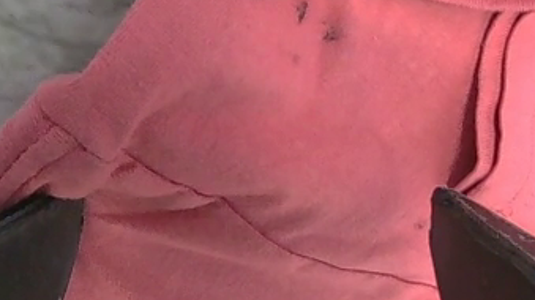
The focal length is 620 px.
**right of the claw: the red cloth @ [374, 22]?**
Yep.

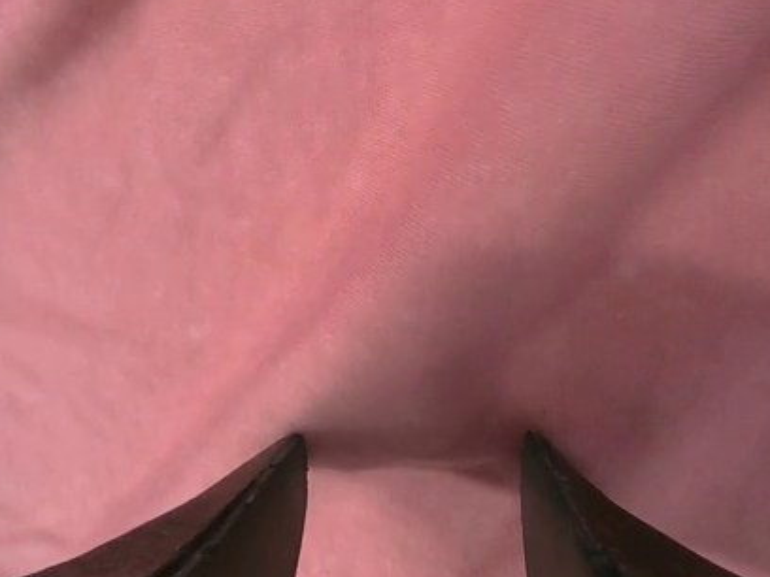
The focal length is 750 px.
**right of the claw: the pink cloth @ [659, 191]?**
Yep.

